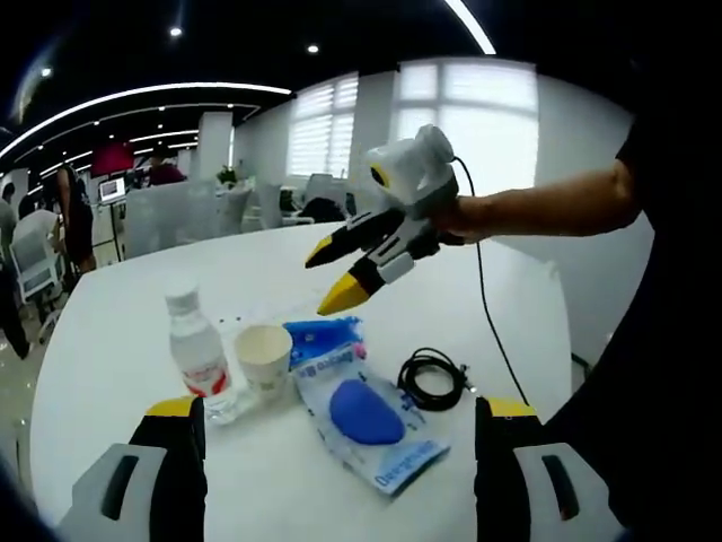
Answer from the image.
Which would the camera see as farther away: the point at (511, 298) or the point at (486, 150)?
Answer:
point at (486, 150)
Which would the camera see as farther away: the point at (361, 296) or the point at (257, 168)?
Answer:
point at (257, 168)
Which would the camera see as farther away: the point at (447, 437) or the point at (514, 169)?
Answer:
point at (514, 169)
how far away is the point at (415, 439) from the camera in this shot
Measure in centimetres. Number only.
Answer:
23.7
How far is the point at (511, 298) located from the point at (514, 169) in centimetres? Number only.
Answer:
187.9
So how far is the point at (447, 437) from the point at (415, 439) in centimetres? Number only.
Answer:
5.2
